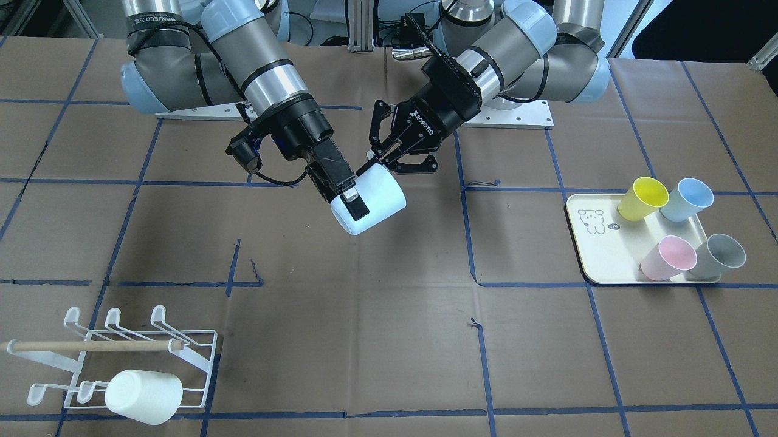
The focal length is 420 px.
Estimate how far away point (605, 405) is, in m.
0.763
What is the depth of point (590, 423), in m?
0.745
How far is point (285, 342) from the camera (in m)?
0.791
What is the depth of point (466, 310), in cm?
83.3
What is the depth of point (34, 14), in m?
2.354
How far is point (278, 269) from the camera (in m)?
0.861
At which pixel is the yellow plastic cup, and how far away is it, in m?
(648, 195), 0.938 m
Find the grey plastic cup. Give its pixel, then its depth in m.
(721, 252), 0.878 m
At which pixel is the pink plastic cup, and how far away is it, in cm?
(673, 257), 87.4 cm
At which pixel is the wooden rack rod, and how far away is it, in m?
(168, 344), 0.607 m
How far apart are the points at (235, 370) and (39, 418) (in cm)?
31.8
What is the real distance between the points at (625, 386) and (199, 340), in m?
0.784
